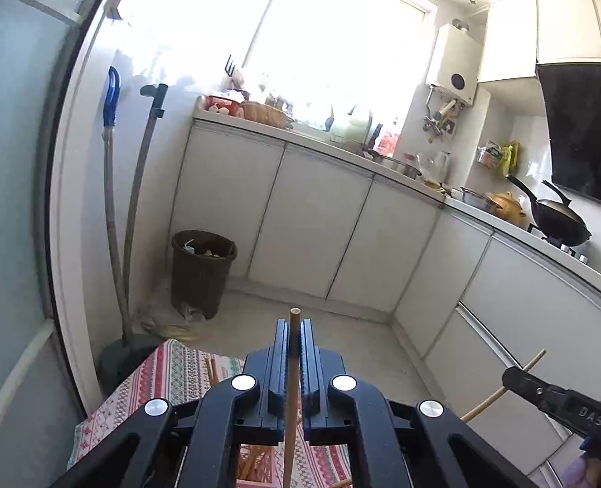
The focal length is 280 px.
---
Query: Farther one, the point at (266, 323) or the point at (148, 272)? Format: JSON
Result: {"estimate": "point at (266, 323)"}
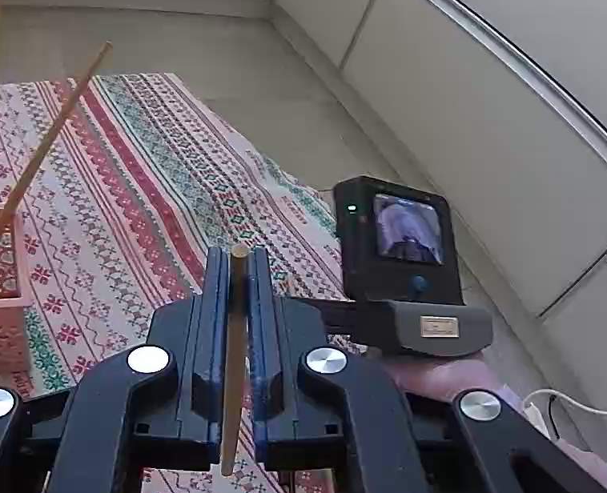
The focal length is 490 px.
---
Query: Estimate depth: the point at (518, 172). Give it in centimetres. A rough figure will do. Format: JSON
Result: {"estimate_cm": 81}
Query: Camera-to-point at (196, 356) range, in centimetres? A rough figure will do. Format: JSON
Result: {"estimate_cm": 8}
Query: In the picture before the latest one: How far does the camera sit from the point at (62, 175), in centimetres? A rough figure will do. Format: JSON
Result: {"estimate_cm": 22}
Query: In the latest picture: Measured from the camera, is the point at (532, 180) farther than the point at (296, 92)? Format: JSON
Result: {"estimate": false}
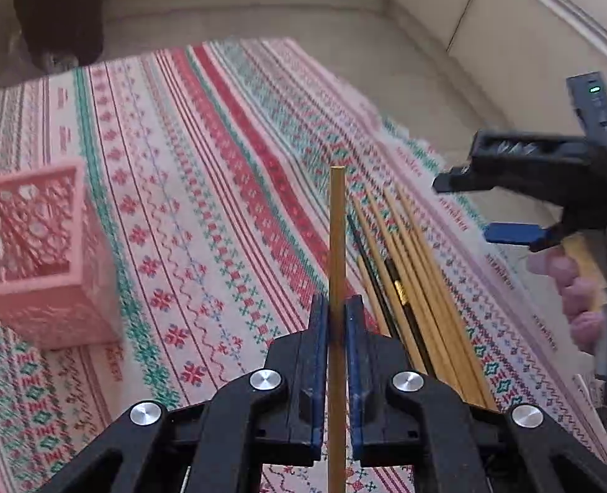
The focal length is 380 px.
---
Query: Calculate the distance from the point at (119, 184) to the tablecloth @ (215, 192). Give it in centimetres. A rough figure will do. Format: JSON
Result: {"estimate_cm": 8}
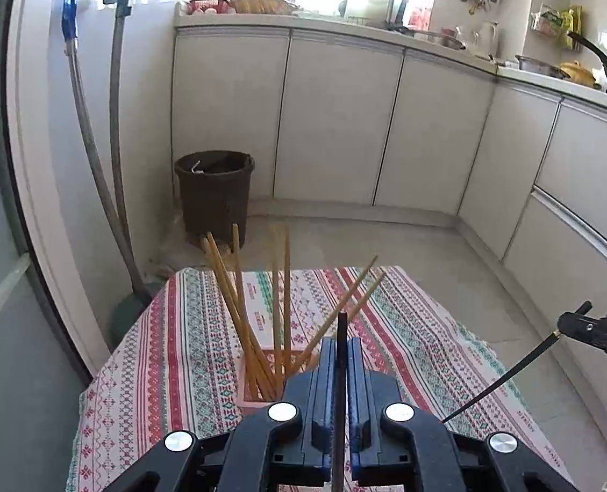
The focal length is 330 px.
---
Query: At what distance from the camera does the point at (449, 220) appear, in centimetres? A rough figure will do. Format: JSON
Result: {"estimate_cm": 138}
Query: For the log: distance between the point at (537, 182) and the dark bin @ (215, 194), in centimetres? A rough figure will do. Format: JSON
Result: {"estimate_cm": 100}
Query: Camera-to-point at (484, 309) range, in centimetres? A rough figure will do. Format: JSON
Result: {"estimate_cm": 95}
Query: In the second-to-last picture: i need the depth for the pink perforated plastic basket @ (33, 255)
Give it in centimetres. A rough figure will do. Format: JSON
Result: {"estimate_cm": 22}
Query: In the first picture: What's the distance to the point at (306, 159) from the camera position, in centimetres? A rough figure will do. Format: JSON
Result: {"estimate_cm": 111}
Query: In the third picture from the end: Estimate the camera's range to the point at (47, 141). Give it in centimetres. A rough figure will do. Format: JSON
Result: {"estimate_cm": 25}
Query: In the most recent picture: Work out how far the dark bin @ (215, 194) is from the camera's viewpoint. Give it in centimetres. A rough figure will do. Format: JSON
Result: {"estimate_cm": 94}
